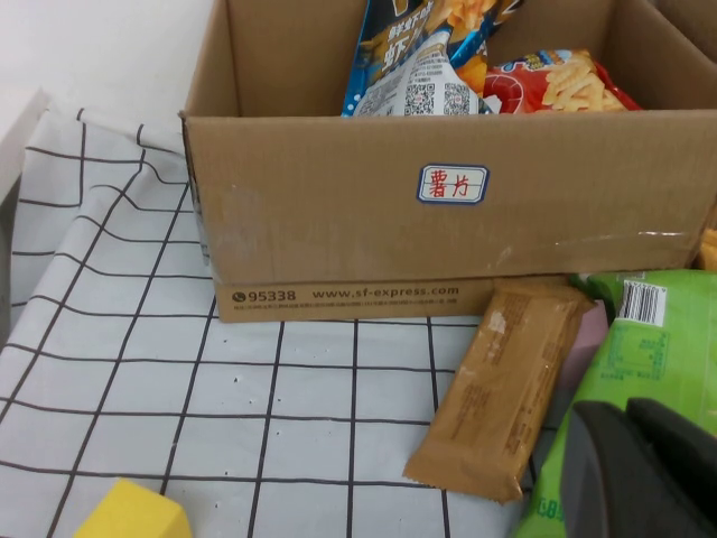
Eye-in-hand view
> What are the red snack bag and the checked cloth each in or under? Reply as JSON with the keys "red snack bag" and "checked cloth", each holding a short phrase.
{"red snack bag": "in the cardboard box", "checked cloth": "under the cardboard box"}
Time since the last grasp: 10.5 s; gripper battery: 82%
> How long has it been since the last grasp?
It has been 10.5 s since the last grasp.
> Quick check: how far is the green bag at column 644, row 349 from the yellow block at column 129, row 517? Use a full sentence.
Measured point to point, the green bag at column 644, row 349 and the yellow block at column 129, row 517 are 10.2 inches apart.
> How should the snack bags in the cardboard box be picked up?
Grip them gently by an edge of the wrapper so the contents don't get crushed.
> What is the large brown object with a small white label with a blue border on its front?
It is an open cardboard box.
